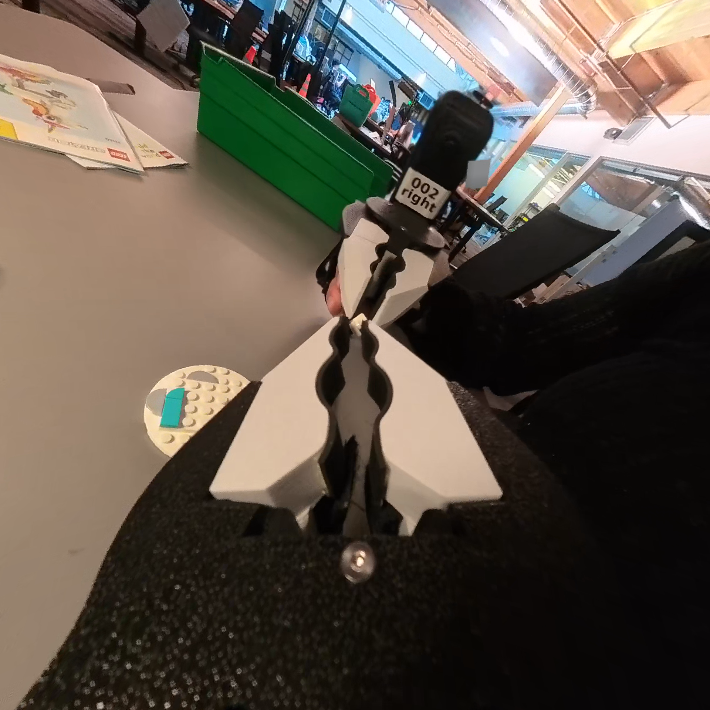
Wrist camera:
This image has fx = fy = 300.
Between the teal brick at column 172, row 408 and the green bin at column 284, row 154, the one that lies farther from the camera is the green bin.
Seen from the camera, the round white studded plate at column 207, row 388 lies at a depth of 17.4 centimetres.
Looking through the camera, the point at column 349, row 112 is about 336.0 centimetres away.
